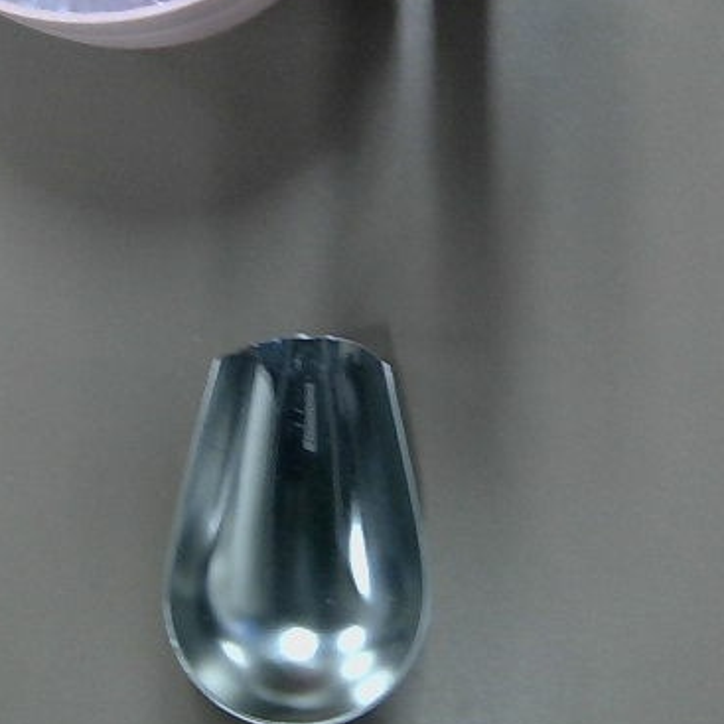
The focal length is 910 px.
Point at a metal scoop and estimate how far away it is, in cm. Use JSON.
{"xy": [296, 582], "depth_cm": 32.1}
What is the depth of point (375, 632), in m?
0.319
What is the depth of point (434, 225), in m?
0.358
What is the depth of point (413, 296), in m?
0.356
